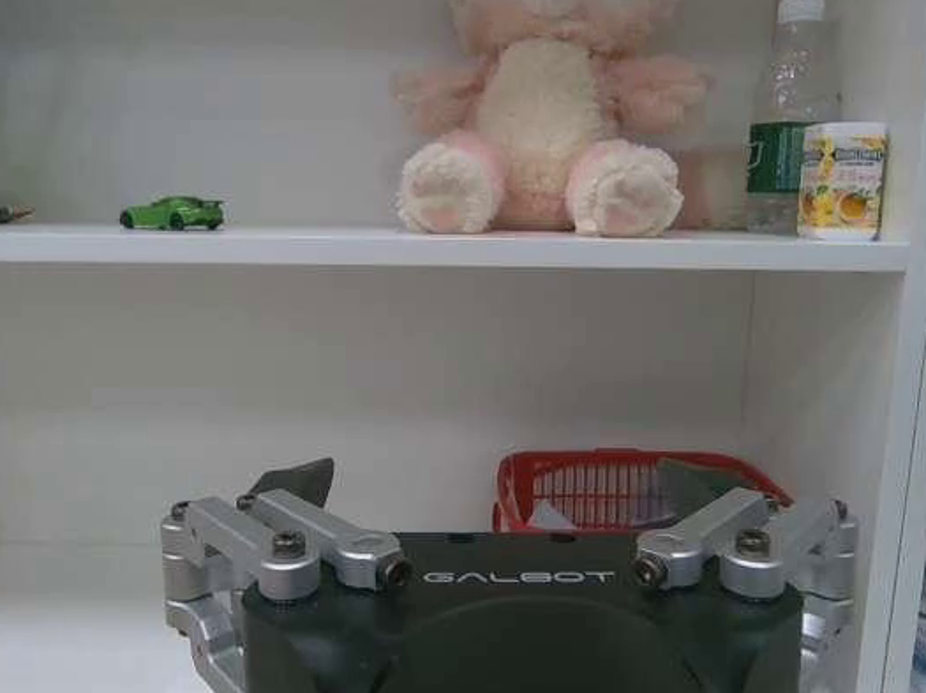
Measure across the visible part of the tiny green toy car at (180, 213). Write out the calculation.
True span ≈ 7.6 cm
Edge pixels: (122, 213), (221, 213)
Span in the image = 221 − 122 = 99 px
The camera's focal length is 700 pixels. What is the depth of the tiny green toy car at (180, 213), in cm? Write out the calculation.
Distance from the camera = focal length × true span / span in the image = 700 × 7.6 / 99 = 53.7 cm
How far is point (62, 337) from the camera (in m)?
0.70
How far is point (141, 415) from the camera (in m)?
0.71
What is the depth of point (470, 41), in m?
0.59
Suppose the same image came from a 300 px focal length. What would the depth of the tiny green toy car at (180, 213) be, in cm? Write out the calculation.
Distance from the camera = focal length × true span / span in the image = 300 × 7.6 / 99 = 23.0 cm
